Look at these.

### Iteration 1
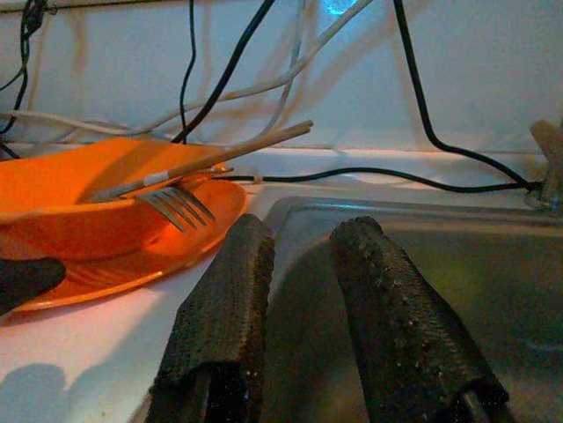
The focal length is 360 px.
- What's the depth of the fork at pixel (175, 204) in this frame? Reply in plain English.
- Its depth is about 8.9 inches.
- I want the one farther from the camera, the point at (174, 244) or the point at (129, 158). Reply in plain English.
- The point at (129, 158), by depth.

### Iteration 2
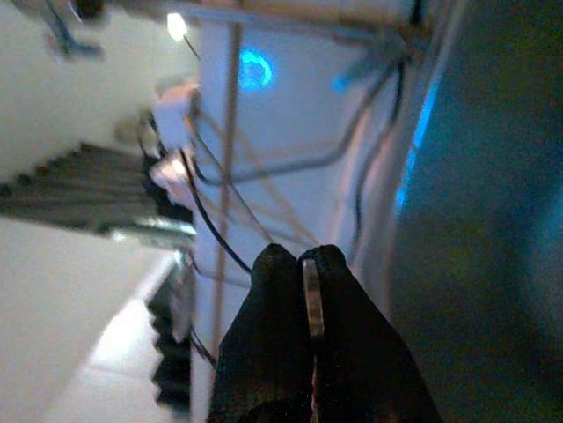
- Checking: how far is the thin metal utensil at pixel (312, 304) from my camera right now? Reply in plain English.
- The thin metal utensil at pixel (312, 304) sits about 2.9 inches away.
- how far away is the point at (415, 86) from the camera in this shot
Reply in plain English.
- 13.3 inches, roughly.
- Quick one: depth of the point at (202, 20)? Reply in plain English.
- 14.7 inches, roughly.
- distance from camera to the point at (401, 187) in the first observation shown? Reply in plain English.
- The point at (401, 187) in the first observation shown sits about 14.9 inches away.
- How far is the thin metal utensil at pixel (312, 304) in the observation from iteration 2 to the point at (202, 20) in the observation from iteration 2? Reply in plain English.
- 15.1 inches
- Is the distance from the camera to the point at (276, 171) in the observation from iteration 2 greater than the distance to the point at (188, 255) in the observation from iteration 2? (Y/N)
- N.
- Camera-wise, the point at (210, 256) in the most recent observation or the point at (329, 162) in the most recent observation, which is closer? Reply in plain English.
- The point at (329, 162) in the most recent observation sits closer.
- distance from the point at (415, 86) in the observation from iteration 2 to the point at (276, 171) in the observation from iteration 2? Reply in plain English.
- Straight line: 7.9 inches.
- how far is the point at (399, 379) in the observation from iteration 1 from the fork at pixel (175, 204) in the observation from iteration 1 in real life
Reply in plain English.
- approx 7.5 inches
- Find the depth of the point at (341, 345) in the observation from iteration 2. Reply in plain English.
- Somewhere near 2.6 inches.
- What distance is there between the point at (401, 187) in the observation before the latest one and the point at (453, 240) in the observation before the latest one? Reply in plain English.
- Roughly 3.5 inches.
